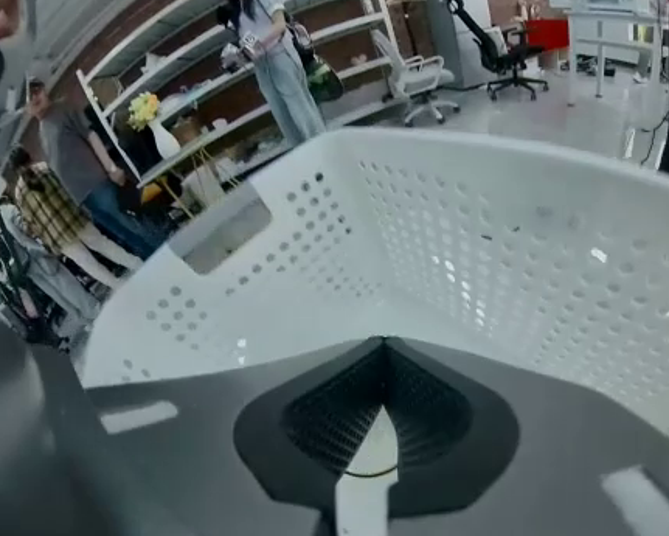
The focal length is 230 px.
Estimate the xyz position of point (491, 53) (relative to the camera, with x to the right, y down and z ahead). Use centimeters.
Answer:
(133.1, -191.5, 125.0)

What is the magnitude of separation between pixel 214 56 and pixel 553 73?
4190 mm

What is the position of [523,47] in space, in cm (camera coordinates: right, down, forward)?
(159.0, -192.6, 105.7)

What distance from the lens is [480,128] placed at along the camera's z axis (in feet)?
4.395

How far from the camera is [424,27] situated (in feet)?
5.747

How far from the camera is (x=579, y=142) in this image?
804 mm

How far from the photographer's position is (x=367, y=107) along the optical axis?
86.23 inches

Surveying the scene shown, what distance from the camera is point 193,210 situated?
7.931 ft

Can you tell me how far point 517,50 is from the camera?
110.4cm

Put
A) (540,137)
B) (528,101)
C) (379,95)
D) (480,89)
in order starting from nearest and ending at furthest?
(540,137), (528,101), (480,89), (379,95)

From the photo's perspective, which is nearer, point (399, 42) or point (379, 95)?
point (399, 42)

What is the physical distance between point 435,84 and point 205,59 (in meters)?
2.490

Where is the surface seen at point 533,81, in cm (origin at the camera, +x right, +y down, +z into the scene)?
(188.9, -180.1, 130.8)

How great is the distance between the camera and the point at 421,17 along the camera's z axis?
166.7cm

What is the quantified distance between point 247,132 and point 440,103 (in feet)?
7.274

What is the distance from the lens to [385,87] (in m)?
2.329

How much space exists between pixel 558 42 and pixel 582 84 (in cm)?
114.7

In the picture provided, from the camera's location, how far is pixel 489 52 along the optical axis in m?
1.252

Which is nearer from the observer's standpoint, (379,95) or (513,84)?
(513,84)

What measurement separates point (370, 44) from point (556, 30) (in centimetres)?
264.1

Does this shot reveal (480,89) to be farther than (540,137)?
Yes

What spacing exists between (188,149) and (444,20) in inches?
112.03

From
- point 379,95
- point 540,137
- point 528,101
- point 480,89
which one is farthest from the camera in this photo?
point 379,95
